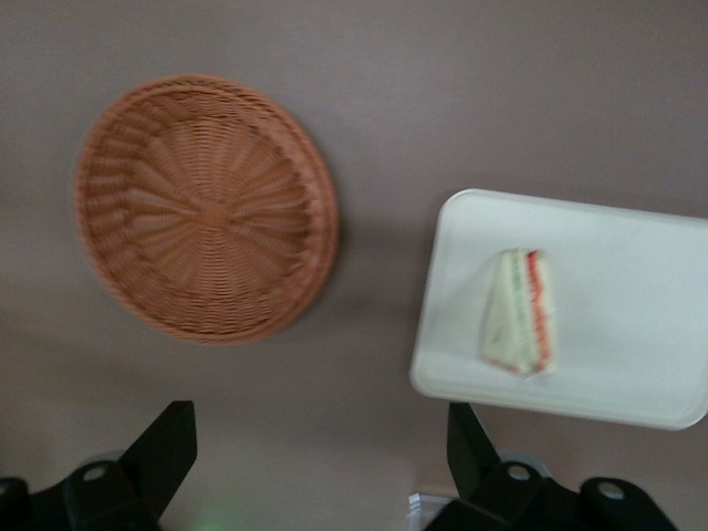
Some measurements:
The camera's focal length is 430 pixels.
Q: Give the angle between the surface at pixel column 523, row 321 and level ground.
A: 52 deg
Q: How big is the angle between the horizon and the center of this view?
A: 75 deg
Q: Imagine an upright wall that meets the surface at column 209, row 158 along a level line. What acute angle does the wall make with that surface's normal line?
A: 2 deg
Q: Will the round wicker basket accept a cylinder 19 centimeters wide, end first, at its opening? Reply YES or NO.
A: YES
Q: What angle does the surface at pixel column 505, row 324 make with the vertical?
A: 4 deg
